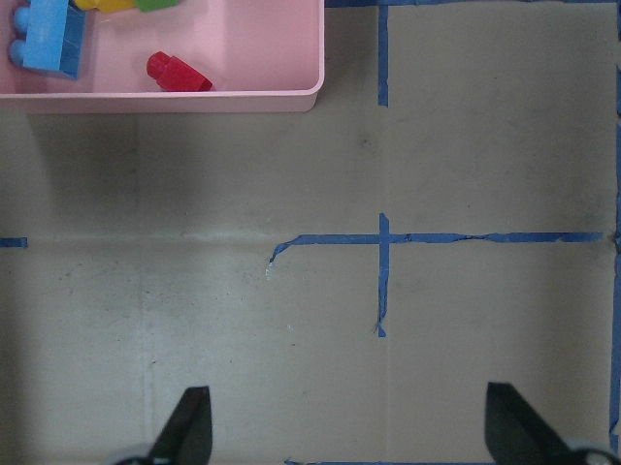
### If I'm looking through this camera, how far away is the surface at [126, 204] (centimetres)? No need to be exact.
Around 47 centimetres

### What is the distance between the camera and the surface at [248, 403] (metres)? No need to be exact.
Around 0.47 metres

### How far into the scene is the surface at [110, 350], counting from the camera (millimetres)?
Around 476 millimetres

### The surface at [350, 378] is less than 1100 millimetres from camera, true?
Yep

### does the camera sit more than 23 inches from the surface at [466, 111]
Nope

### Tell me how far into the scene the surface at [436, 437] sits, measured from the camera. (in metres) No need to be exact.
Around 0.47 metres

